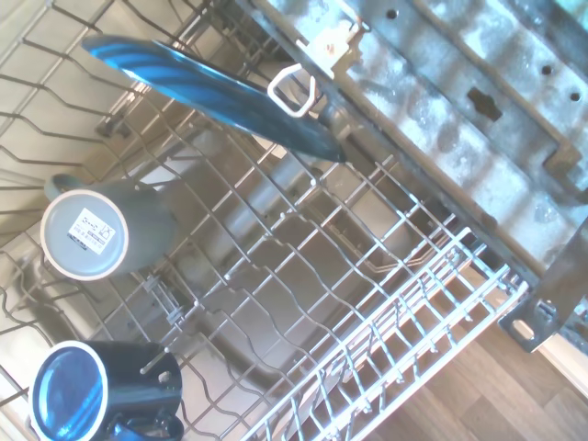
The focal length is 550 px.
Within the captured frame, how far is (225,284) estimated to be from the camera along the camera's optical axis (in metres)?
0.402

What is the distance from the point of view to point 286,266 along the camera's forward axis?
40.3 centimetres

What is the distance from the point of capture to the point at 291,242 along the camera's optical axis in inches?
15.82

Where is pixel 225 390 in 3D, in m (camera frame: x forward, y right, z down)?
(0.403, -0.056, 0.121)

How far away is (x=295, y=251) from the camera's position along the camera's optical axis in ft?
1.306

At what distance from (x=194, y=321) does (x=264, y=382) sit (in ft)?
0.223

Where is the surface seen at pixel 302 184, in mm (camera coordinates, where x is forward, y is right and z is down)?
(398, 1, -29)

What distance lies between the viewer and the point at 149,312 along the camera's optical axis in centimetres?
41.3

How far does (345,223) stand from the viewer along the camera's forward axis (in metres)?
0.397

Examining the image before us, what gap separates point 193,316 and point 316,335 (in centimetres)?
9.2

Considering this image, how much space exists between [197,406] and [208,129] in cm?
20.3

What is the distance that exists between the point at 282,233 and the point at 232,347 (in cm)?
9.1

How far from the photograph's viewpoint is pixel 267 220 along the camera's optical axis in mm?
402

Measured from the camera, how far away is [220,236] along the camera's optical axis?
406 millimetres

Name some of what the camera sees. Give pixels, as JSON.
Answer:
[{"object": "dark plate", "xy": [220, 91]}, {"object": "near-black mug", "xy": [91, 395]}, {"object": "mug cup", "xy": [107, 230]}]
